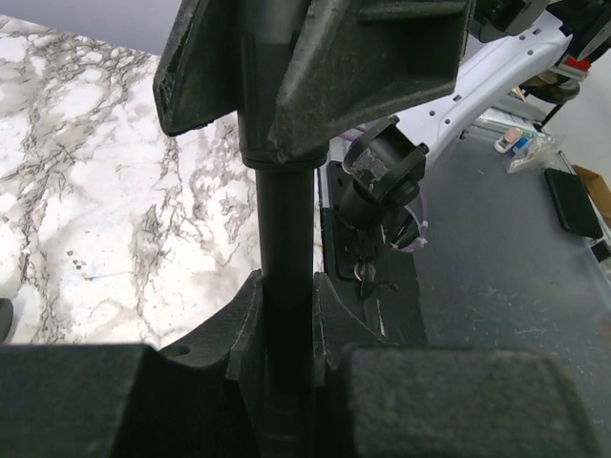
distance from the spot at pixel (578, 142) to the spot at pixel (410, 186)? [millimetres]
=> roughly 2389 mm
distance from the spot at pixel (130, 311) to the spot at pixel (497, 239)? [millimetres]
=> roughly 534 mm
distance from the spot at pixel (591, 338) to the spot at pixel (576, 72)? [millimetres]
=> roughly 1093 mm
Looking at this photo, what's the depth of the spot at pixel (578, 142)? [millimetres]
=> roughly 2204 mm
